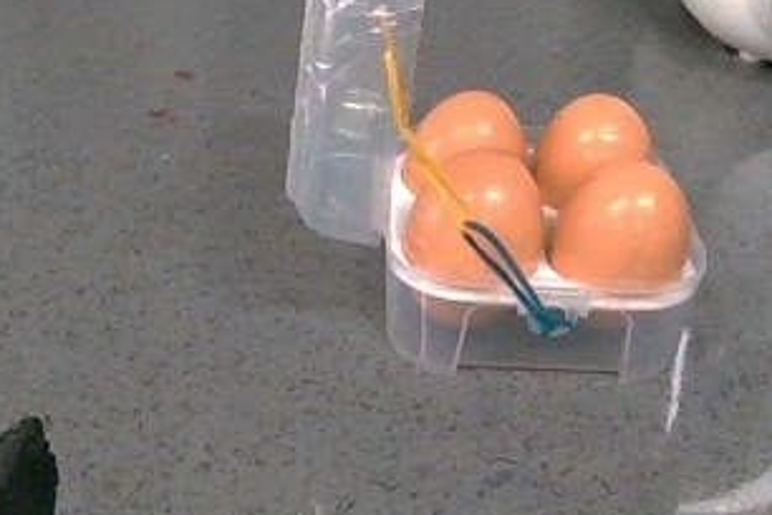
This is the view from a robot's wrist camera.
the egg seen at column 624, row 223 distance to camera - 12in
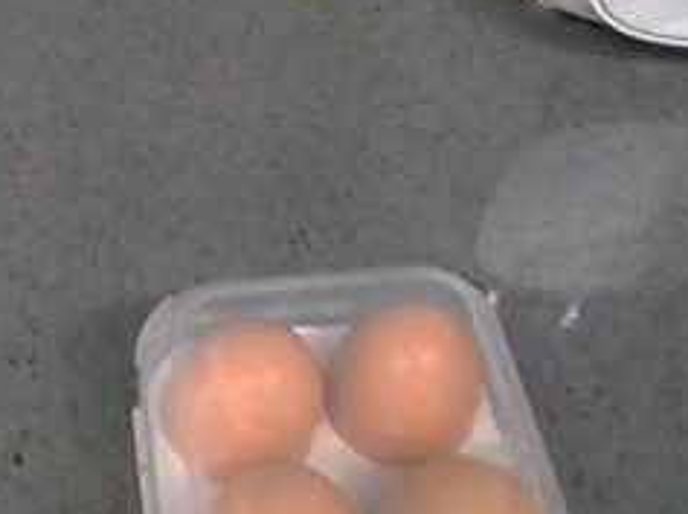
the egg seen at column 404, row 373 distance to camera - 12in
